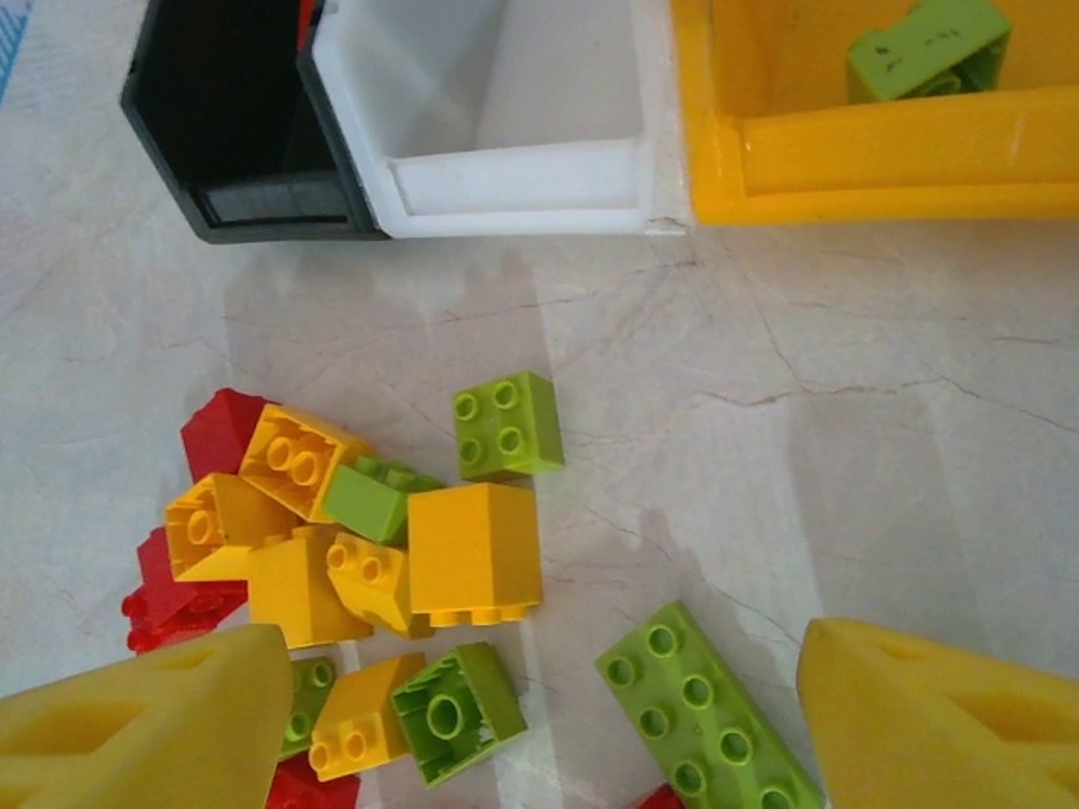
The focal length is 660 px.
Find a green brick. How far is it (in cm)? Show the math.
Location: (503, 417)
Edges: (458, 434), (556, 420)
Size in pixels = √((556 - 458)² + (434 - 420)²) = 99 px
True size ≈ 3.5 cm
Distance from the camera = focal length × true size / size in pixels = 660 × 3.5 / 99 = 23.3 cm
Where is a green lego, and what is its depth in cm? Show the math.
Location: (725, 759)
Edges: (661, 767), (750, 700)
Size in pixels = √((750 - 661)² + (767 - 700)²) = 111 px
True size ≈ 3.2 cm
Distance from the camera = focal length × true size / size in pixels = 660 × 3.2 / 111 = 19.0 cm
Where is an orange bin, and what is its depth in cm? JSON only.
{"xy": [781, 150], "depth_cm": 16.9}
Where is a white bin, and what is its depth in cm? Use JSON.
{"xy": [496, 117], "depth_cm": 27.4}
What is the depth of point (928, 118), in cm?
15.2
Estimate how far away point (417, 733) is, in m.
0.213
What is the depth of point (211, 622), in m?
0.292
